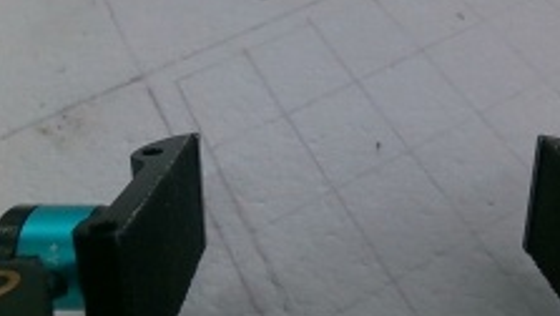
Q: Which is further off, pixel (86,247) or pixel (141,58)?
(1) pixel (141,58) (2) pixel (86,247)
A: 1
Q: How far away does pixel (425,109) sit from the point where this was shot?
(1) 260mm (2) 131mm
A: 2
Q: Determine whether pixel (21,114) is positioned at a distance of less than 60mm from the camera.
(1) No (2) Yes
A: 1
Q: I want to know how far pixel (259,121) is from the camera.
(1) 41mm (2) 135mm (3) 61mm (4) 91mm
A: 2
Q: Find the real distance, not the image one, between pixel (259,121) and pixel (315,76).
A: 19mm
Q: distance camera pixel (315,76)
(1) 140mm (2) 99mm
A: 1
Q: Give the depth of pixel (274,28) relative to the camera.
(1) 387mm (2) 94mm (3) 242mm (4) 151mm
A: 4
